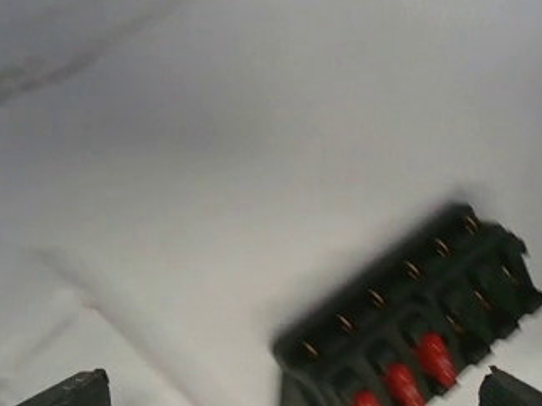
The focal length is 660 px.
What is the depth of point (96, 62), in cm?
18.7
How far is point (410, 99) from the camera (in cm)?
23.8
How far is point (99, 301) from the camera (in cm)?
19.9
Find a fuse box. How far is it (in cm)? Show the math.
Pixel: (411, 348)
Endpoints: (352, 277), (452, 388)
Size in pixels = sqrt((452 - 352)^2 + (388 - 277)^2) = 149 px
Actual size ≈ 5.2 cm
Depth = focal length * actual size / size in pixels = 660 * 5.2 / 149 = 23.0 cm
